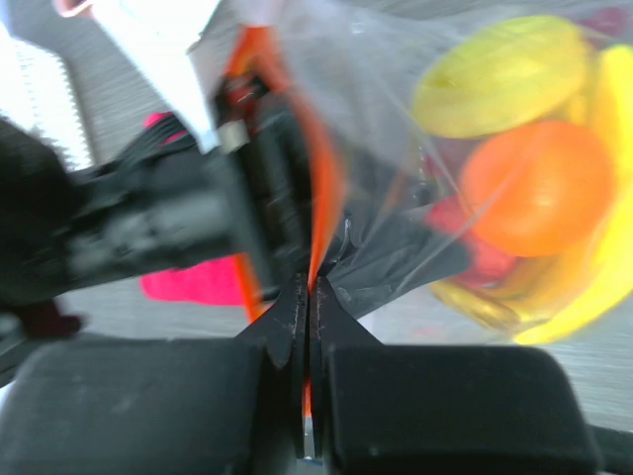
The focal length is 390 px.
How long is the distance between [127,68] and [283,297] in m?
0.53

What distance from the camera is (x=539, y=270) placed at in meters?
0.25

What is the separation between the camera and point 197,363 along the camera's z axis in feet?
0.11

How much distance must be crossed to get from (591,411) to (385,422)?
334 millimetres

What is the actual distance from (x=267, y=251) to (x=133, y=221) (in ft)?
0.21

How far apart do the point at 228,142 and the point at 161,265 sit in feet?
0.24

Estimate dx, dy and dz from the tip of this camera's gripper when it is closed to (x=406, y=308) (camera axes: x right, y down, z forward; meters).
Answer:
(0.081, 0.045, 0.196)

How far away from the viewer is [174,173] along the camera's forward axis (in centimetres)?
16.6

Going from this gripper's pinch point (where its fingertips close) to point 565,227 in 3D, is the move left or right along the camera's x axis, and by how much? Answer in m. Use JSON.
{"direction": "right", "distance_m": 0.155}

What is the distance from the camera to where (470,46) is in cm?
28.7

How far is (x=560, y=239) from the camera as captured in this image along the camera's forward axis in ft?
0.79

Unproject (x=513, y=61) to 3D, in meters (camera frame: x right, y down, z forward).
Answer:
(0.137, -0.122, 0.267)

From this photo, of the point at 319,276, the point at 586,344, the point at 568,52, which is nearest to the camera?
the point at 319,276

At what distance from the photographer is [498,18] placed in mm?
278

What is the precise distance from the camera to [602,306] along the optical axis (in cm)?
25.6

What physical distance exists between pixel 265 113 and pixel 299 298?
0.08 meters

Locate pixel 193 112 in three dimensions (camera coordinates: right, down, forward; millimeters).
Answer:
(-44, -44, 136)

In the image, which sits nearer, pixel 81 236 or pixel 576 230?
pixel 81 236

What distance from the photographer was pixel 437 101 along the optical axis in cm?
29.1

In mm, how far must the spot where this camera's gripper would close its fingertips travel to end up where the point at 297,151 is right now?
54

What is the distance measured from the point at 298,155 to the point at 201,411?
0.445ft

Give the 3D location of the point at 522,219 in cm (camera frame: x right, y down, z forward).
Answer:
(12.9, -1.1, 24.3)

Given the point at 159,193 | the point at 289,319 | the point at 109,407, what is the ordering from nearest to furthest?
the point at 109,407 < the point at 289,319 < the point at 159,193

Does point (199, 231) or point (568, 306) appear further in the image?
point (568, 306)

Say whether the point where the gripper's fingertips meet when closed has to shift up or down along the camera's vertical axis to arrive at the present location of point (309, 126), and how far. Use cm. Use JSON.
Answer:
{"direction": "up", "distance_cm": 6.4}

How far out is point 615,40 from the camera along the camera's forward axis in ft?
0.80
